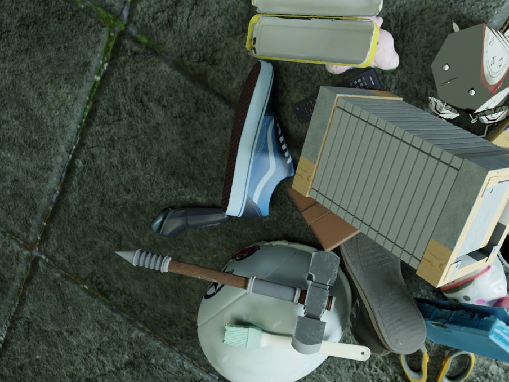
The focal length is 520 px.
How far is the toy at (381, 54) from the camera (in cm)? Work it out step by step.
Edge pixels: (325, 64), (398, 64)
Physical size ≈ 10.1 cm
Size in the image = 398 - 325 = 73 px
Depth = focal length × physical size / size in the image = 520 × 10.1 / 73 = 71.9 cm
